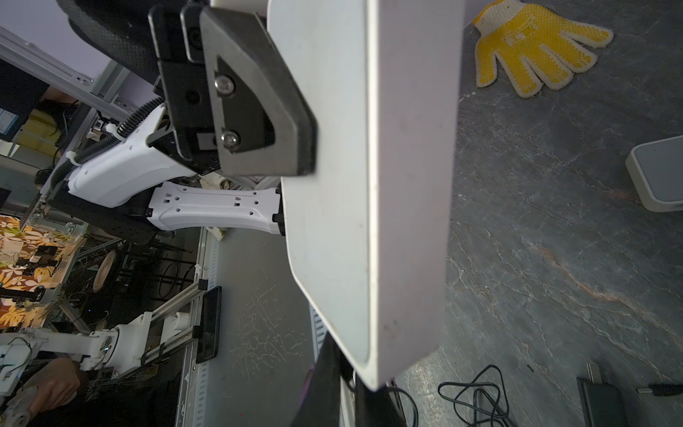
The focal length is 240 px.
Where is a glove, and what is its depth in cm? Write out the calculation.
Location: (527, 37)
Edges: (479, 38), (592, 66)
Span in pixels = sqrt((592 - 479)**2 + (66 - 38)**2) = 116 px
Actual span ~ 18.9 cm
Distance from the camera = focal length * actual span / span in pixels = 240 * 18.9 / 116 = 39.1 cm
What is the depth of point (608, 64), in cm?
33.3
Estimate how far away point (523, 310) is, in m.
0.29
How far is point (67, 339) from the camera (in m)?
0.67
